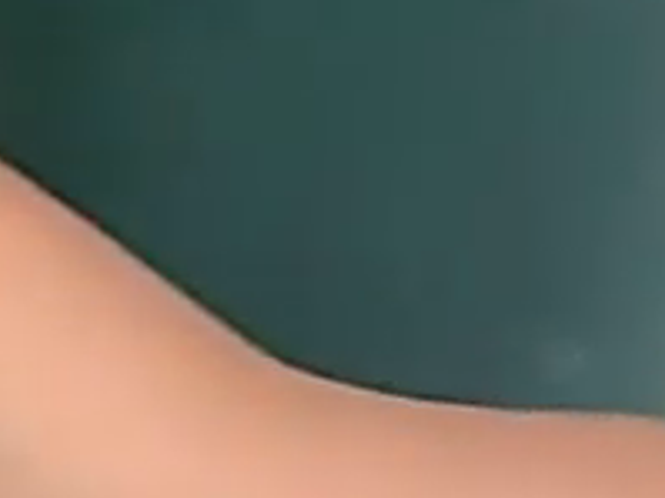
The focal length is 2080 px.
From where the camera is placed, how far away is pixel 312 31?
34.4 centimetres

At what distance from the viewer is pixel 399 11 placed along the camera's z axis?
0.346 meters

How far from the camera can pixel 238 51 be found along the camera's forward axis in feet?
1.127

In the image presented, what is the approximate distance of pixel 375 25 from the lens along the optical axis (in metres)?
0.345

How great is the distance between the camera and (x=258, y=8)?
0.347 meters

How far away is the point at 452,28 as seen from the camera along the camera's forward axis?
0.342 m
